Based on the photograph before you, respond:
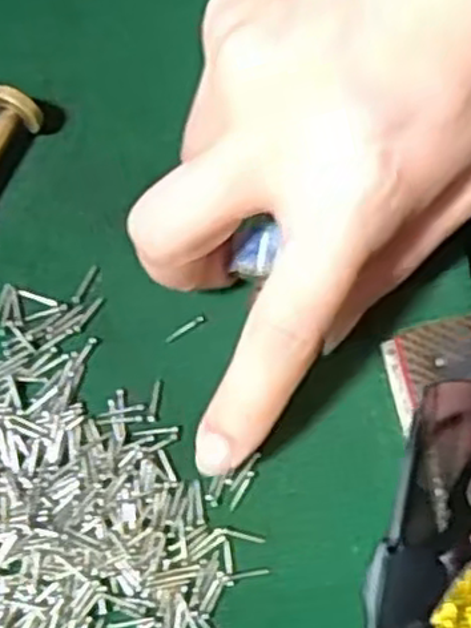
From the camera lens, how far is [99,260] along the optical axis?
0.24 m

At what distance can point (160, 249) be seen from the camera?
0.20 meters

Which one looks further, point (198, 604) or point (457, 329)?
point (457, 329)

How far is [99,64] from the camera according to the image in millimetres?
265

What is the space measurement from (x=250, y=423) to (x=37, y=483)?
0.198ft

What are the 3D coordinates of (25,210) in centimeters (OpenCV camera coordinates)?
(-6.0, -2.9, 24.9)

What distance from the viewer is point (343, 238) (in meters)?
0.19

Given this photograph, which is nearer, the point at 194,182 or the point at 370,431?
the point at 194,182

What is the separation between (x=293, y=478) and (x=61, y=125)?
12.2cm

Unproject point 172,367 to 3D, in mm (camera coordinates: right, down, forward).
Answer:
(-17, 15, 237)

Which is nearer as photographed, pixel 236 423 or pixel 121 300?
pixel 236 423

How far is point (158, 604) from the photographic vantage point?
215mm

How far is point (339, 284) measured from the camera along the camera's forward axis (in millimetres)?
194

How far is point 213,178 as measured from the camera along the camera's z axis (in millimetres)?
203

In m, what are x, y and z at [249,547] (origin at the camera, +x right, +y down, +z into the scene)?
(0.004, 0.061, 0.223)

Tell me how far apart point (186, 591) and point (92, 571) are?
25 millimetres

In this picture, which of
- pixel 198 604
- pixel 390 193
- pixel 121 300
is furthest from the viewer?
pixel 121 300

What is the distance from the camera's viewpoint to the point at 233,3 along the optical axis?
20.5 cm

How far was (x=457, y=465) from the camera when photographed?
19.3 cm

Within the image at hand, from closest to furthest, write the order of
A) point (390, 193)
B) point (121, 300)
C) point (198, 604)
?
point (390, 193) → point (198, 604) → point (121, 300)

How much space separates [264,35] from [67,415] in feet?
0.35

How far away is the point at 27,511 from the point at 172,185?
0.09m
